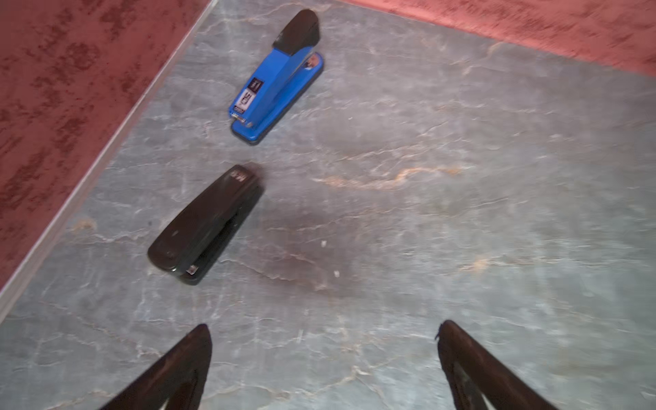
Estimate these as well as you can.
Estimate how far the spot at pixel 107,216 lies from the spot at pixel 62,325 in the physical scene. Use a full sentence.
The segment joining the spot at pixel 62,325 and the spot at pixel 107,216 has a length of 87 mm.
How far away from the viewer does the spot at pixel 322,241 sit? Use a full sentence.
Measured from the camera, the spot at pixel 322,241 is 226 mm away.
Let me know the depth of the spot at pixel 107,216. Use a full sentence.
The camera sees the spot at pixel 107,216 at a depth of 218 mm.
How far off is the spot at pixel 356,282 from the spot at pixel 237,258? Use a full sentence.
As the crow flies, the spot at pixel 237,258 to the spot at pixel 356,282 is 112 mm.
Roughly how far is the spot at pixel 111,356 from the spot at pixel 322,241 in the actual scene? Use a full sentence.
As the crow flies, the spot at pixel 111,356 to the spot at pixel 322,241 is 187 mm.
The spot at pixel 111,356: less than 300 mm from camera?
yep
